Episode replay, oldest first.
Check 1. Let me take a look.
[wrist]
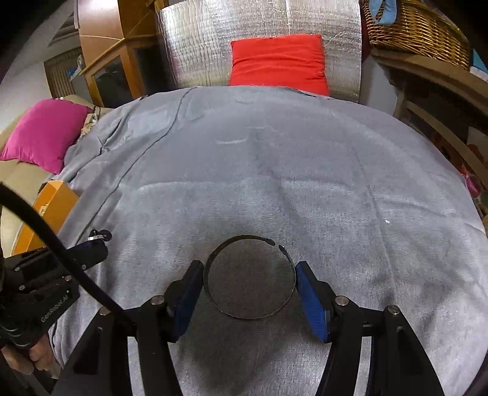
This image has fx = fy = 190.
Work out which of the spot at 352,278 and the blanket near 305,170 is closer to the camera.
Pretty sure it's the spot at 352,278.
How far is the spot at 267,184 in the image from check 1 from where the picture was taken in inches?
8.8 inches from the camera.
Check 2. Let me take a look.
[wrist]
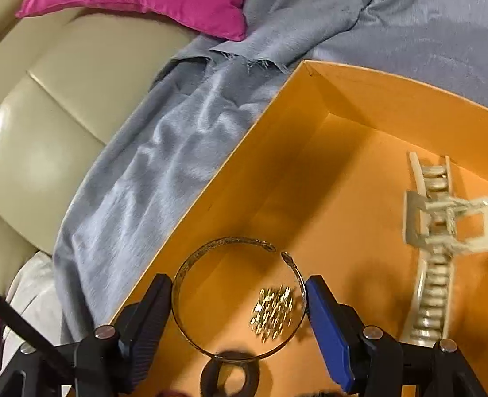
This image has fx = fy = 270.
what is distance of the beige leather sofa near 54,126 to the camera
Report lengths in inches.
Roughly 12.9 inches.
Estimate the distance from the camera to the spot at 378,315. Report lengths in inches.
5.3 inches, roughly.
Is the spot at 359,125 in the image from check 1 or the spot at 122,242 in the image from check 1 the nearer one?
The spot at 122,242 in the image from check 1 is in front.
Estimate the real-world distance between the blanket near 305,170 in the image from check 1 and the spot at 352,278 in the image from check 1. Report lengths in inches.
~6.0 inches
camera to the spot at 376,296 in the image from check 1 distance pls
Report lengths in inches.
It's about 4.7 inches away.
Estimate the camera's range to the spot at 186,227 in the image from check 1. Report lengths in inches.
Its depth is about 7.8 inches.
